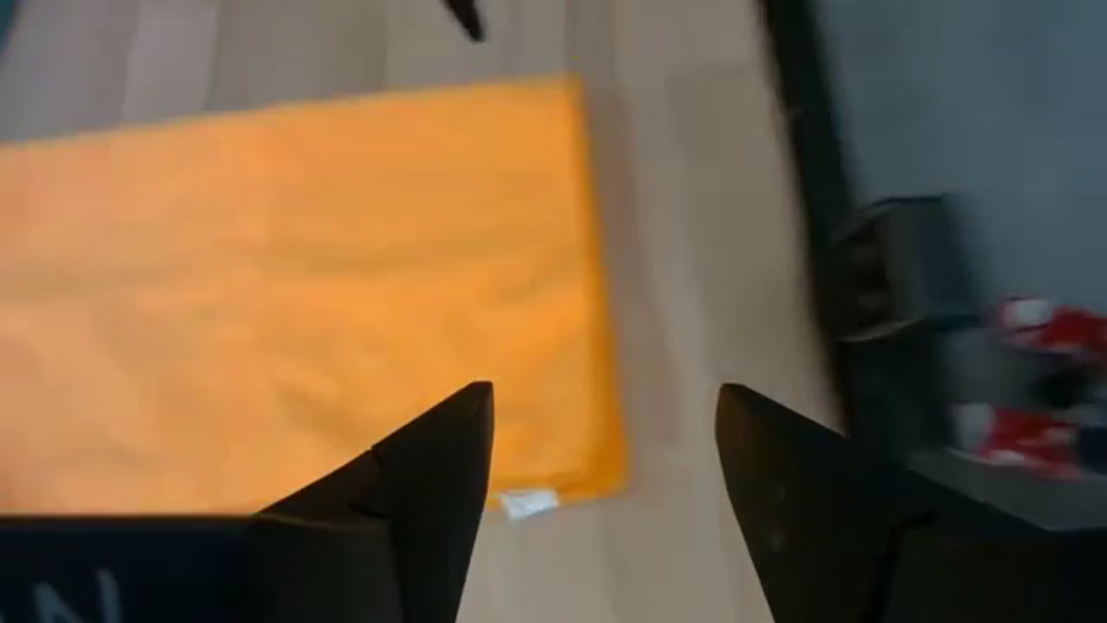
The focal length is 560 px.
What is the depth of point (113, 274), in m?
0.267
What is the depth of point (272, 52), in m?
0.296
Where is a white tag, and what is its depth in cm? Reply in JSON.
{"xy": [524, 502], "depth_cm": 22.4}
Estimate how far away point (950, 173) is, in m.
0.252
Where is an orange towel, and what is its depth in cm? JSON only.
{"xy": [289, 265], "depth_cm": 26.0}
